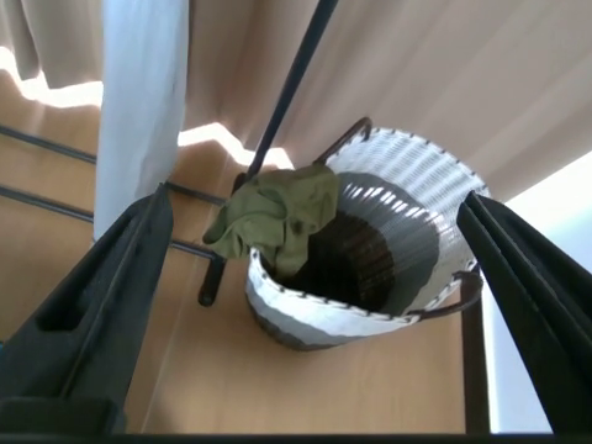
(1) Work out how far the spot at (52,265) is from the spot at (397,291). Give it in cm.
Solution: 74.9 cm
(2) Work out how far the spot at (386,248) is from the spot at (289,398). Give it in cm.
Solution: 42.6 cm
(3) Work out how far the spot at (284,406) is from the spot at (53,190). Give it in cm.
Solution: 71.1 cm
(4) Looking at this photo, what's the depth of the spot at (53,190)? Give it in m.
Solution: 0.890 m
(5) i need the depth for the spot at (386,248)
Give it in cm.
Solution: 101.0 cm
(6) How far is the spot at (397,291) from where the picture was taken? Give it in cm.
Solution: 91.6 cm
